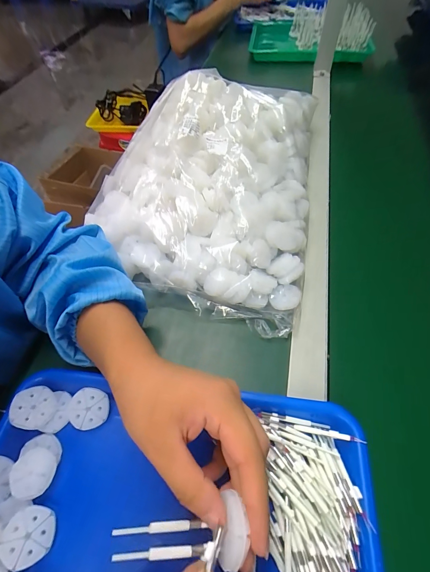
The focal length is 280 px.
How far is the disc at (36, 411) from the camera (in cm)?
27.6
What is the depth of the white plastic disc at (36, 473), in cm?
25.2
